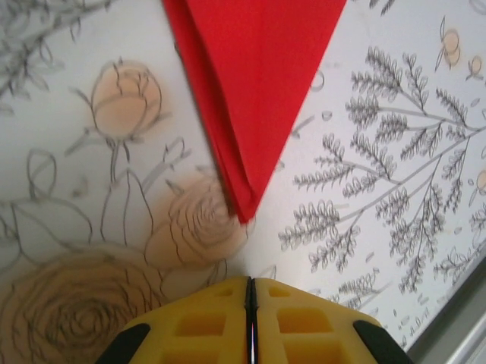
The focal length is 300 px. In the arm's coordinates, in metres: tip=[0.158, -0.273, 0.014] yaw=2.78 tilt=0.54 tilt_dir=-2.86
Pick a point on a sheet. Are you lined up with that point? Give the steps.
Sheet: pixel (118, 227)
Spot straight below the gripper: (247, 286)
Gap right in the image ≈ -0.037 m
Gap up in the image ≈ 0.025 m
Image right, in the arm's axes = (cos(yaw), sin(yaw)) = (cos(2.78), sin(2.78)) = (-0.935, 0.354)
Image up, in the arm's axes = (-sin(yaw), cos(yaw)) = (-0.354, -0.935)
Move = gap right * image right + gap up * image up = -0.037 * (-0.935, 0.354) + 0.025 * (-0.354, -0.935) = (0.026, -0.036) m
Target = tip + move = (0.158, -0.273) + (0.026, -0.036) = (0.184, -0.309) m
Distance to move = sqrt(0.026^2 + (-0.036)^2) = 0.044 m
Lined up (within 0.02 m)? 0.044 >= 0.02, so no
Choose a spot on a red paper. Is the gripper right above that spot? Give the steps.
Red paper: pixel (252, 53)
Spot straight below the gripper: (247, 286)
Gap right in the image ≈ 0.001 m
Gap up in the image ≈ 0.072 m
Image right, in the arm's axes = (cos(yaw), sin(yaw)) = (cos(2.78), sin(2.78)) = (-0.935, 0.354)
Image up, in the arm's axes = (-sin(yaw), cos(yaw)) = (-0.354, -0.935)
Move = gap right * image right + gap up * image up = 0.001 * (-0.935, 0.354) + 0.072 * (-0.354, -0.935) = (-0.026, -0.067) m
Target = tip + move = (0.158, -0.273) + (-0.026, -0.067) = (0.132, -0.340) m
Distance to move = sqrt((-0.026)^2 + (-0.067)^2) = 0.072 m
Lined up (within 0.02 m)? 0.072 >= 0.02, so no
